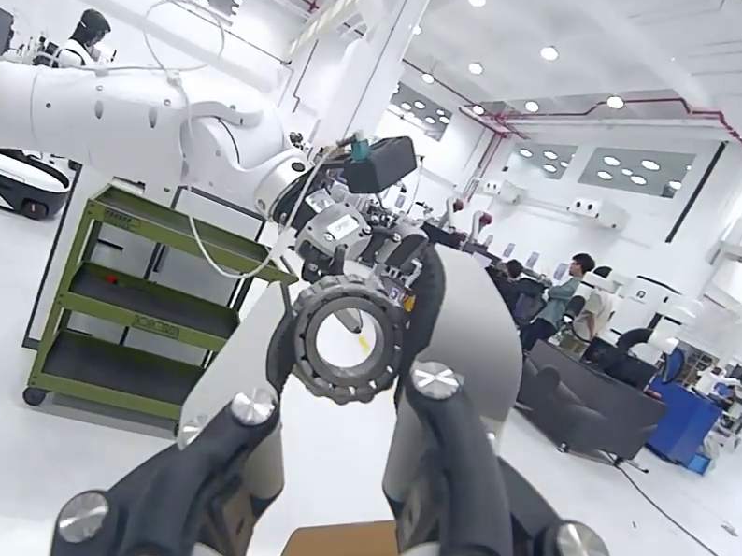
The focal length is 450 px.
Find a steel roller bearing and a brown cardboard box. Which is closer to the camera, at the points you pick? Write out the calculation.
Steel roller bearing: pixel (358, 383), depth: about 11.9 cm
Brown cardboard box: pixel (317, 550), depth: about 54.1 cm
Compare the depths: 11.9 < 54.1
Closer: steel roller bearing
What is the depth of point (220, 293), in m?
1.816
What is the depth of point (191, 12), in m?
6.333
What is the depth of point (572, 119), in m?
6.289
